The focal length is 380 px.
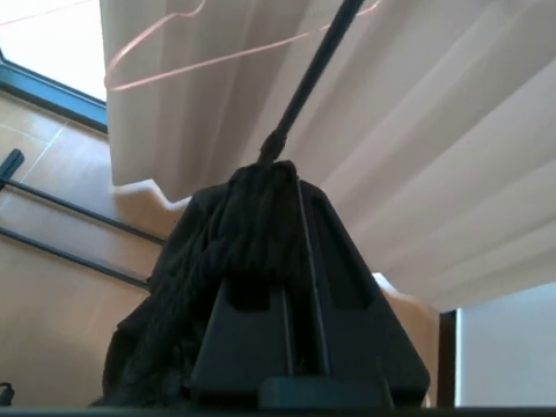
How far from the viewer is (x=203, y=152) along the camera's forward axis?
112.5 cm

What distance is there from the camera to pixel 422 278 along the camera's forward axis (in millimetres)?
1370

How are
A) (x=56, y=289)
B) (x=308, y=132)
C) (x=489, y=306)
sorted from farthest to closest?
(x=489, y=306) → (x=56, y=289) → (x=308, y=132)

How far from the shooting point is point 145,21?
775 millimetres

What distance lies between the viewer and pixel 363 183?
1.02 metres

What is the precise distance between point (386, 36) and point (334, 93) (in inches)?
6.88

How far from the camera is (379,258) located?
1.34 m

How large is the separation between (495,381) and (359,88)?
105.4 centimetres

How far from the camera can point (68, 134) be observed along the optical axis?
1.35 meters

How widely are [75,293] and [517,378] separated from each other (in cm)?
137.0

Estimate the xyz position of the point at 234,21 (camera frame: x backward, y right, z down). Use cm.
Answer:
(-74.1, -8.6, -37.1)

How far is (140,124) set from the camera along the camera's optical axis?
3.464 ft

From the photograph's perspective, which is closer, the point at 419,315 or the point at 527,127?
the point at 527,127

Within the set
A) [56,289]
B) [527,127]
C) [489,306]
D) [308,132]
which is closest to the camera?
[527,127]

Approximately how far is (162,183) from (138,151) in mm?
155

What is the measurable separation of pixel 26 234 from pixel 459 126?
1258 millimetres

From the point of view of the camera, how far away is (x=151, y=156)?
3.962ft

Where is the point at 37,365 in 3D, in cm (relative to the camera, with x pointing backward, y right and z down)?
(-103.7, -68.6, 44.9)

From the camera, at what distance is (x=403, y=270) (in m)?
1.36

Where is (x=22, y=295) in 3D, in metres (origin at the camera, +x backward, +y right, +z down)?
(-1.091, -0.768, 0.263)

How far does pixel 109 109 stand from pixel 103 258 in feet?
1.67

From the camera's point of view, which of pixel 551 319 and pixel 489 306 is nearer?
pixel 551 319
